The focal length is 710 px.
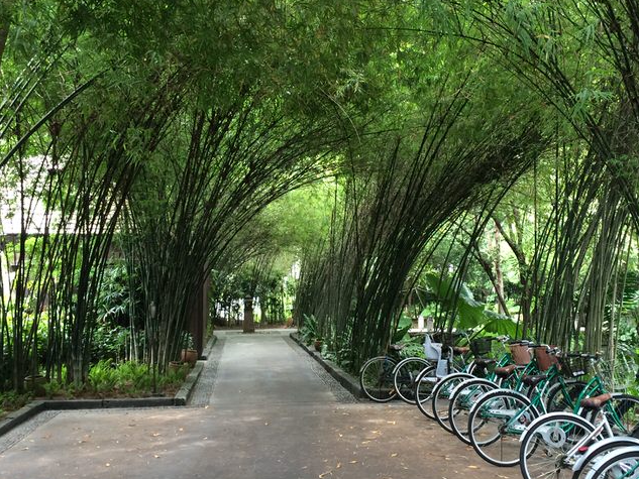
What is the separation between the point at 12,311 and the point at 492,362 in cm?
415

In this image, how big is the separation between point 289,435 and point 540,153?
293 cm

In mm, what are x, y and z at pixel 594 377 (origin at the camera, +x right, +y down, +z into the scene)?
(1560, 784, 4031)

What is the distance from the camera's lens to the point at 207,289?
1490cm

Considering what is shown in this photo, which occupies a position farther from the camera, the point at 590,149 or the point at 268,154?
the point at 268,154

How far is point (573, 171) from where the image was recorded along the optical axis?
534 cm

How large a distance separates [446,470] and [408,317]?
22.0 ft

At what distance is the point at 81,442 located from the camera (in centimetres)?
504

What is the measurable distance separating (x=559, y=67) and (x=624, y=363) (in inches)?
136

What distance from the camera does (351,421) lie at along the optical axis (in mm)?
5798

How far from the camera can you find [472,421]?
180 inches

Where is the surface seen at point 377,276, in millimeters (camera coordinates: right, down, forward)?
(574, 368, 7063)

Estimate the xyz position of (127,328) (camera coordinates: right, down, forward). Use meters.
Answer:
(-2.39, 1.10, 8.98)

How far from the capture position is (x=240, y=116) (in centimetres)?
593

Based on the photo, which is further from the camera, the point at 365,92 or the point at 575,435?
the point at 365,92

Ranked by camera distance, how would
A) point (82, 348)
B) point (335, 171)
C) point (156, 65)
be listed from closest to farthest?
point (156, 65)
point (82, 348)
point (335, 171)

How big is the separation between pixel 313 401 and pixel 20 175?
10.9 ft

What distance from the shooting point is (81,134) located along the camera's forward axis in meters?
5.58

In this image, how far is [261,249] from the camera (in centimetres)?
1965

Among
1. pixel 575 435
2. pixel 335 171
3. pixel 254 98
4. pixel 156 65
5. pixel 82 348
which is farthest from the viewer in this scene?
pixel 335 171

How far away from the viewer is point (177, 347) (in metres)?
8.15

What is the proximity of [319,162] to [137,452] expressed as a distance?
12.4ft
